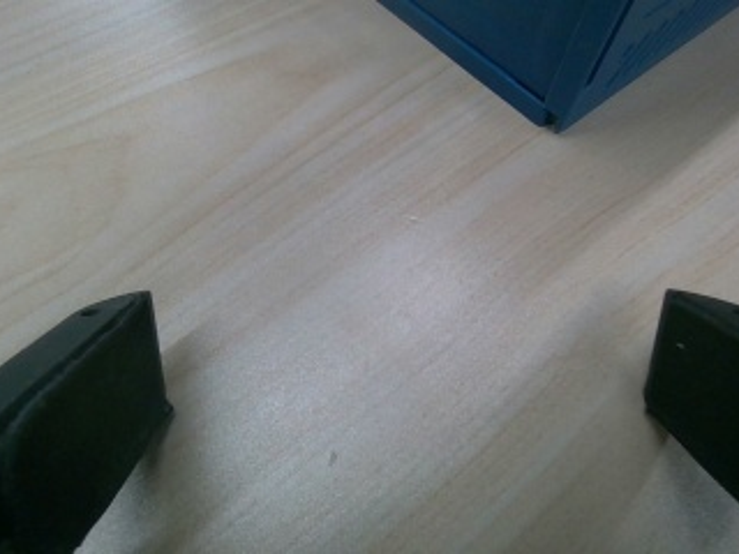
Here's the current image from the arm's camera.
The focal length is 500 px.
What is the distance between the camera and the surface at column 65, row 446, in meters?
0.059
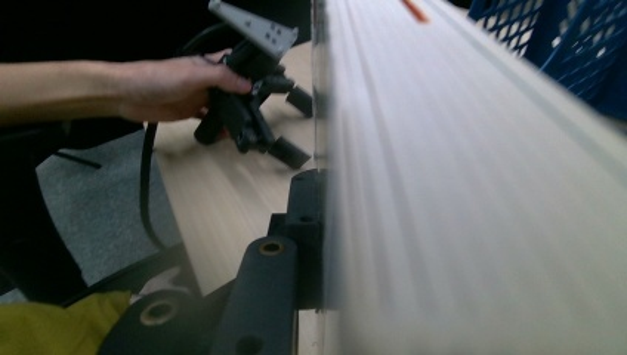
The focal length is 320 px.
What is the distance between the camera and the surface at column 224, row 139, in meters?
0.395
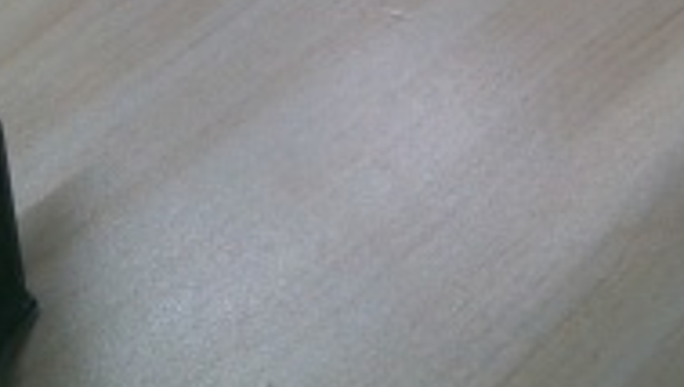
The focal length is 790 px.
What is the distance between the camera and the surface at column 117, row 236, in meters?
0.100
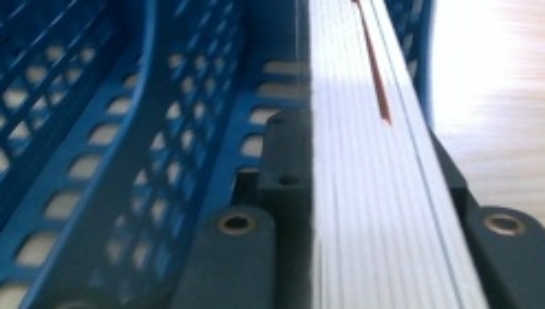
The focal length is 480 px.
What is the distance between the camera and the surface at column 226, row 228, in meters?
0.076
